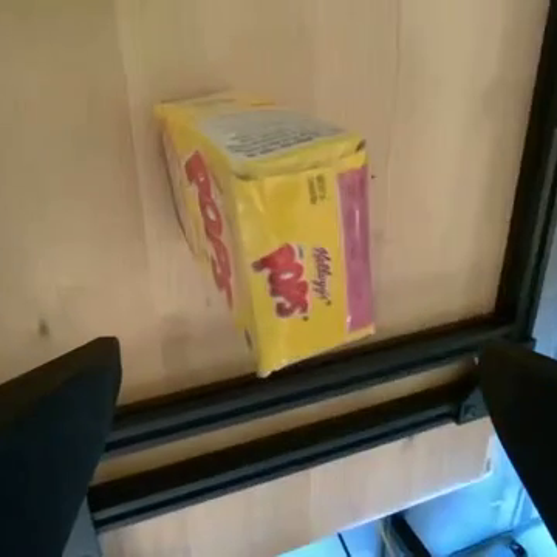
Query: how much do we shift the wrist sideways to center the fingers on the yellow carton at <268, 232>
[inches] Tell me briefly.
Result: Probably 0.3 inches left.
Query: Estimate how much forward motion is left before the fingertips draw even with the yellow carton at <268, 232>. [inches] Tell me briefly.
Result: About 1.6 inches.
